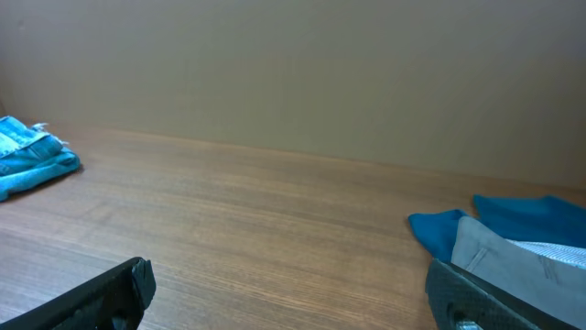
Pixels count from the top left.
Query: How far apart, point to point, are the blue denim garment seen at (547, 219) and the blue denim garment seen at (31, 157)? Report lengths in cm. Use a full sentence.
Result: The segment joining the blue denim garment seen at (547, 219) and the blue denim garment seen at (31, 157) has a length of 82.5 cm.
